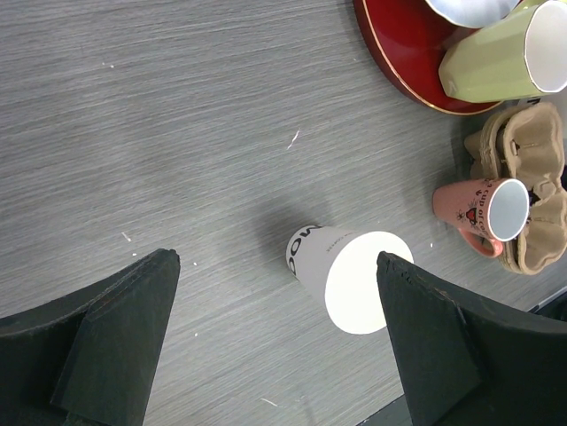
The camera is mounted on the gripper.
I want to know how far pixel (x=369, y=88) is from the camera. I need it in millimeters. Number only.
388
I'm trying to figure out how much farther back pixel (x=414, y=77) is than pixel (x=205, y=216). Any idea? I need it in millimeters. Number only.
65
At what distance from the camera does pixel (x=236, y=112) appear? I need it in millimeters. Number only.
333
i need the depth for pixel (x=219, y=162)
I need it in millimeters. Number only.
333
Which of these two is further from the camera: pixel (x=82, y=13), pixel (x=509, y=242)?
pixel (x=509, y=242)
distance from pixel (x=414, y=77) to pixel (x=369, y=88)? I need it in millimeters. Number only.
59
Pixel (x=236, y=112) and pixel (x=509, y=242): distance? I need it in millimeters. Number only.
368
If you measured straight from pixel (x=82, y=13) to pixel (x=205, y=216) with a ruler, what would you get? I need it in millimeters. Number only.
193
